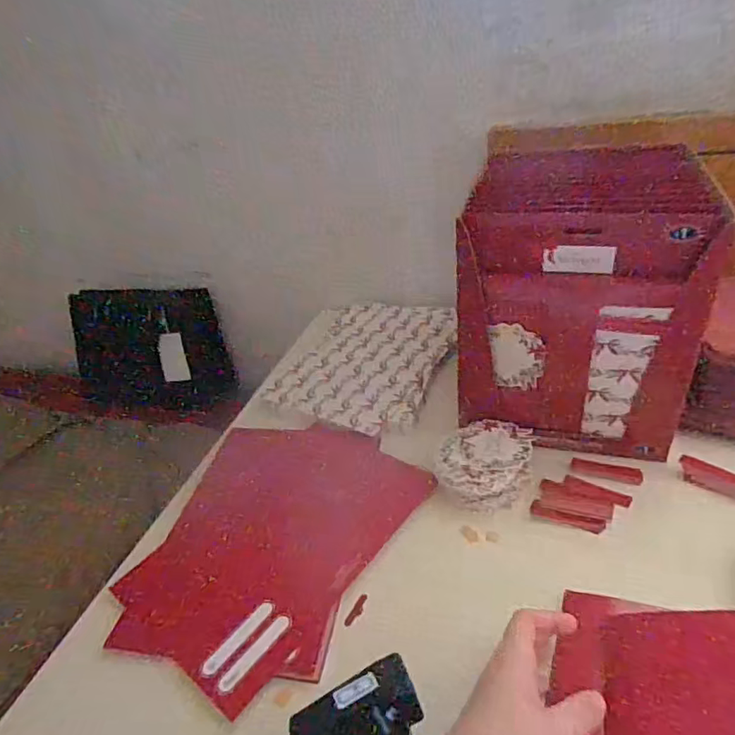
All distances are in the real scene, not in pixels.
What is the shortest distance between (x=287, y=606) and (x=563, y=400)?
0.307 m

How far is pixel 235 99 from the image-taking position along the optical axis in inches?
25.78

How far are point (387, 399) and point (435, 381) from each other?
0.224ft

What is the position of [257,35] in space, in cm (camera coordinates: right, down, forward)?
(-13.4, -40.5, 64.0)

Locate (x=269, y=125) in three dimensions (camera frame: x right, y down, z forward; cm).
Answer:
(-13.0, -32.1, 69.6)

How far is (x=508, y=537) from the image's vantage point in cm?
45.8

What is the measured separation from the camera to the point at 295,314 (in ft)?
2.632

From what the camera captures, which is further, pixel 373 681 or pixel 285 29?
pixel 285 29

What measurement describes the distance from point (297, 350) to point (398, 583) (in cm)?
37.7

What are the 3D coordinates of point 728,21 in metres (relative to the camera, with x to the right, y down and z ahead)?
(0.391, -0.375, 0.567)

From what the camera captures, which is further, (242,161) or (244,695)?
(242,161)

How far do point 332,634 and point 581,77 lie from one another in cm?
65.6

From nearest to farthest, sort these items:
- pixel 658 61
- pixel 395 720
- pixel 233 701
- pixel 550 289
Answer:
pixel 395 720 < pixel 233 701 < pixel 550 289 < pixel 658 61

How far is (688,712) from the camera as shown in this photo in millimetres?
298

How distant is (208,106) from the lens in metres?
0.634

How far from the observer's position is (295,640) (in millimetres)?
398

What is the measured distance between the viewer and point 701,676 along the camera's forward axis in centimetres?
30.9

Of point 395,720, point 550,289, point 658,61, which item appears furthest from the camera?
point 658,61

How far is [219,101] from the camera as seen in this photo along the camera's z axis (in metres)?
0.641

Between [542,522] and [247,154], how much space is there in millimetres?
572

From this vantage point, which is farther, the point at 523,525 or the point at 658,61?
the point at 658,61

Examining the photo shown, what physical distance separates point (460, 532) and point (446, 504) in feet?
0.093

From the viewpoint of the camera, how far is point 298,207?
0.760 meters
